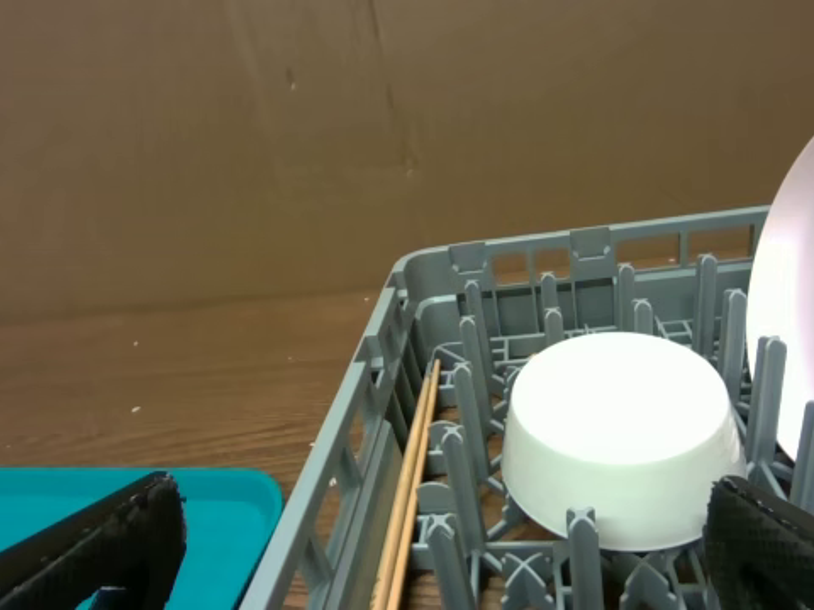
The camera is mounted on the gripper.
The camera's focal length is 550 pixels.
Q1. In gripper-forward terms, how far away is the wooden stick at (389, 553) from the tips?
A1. 12.8 centimetres.

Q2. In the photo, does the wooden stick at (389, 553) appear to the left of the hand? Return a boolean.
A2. True

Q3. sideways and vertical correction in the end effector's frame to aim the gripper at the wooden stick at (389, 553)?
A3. Left: 2.8 centimetres / down: 15.9 centimetres.

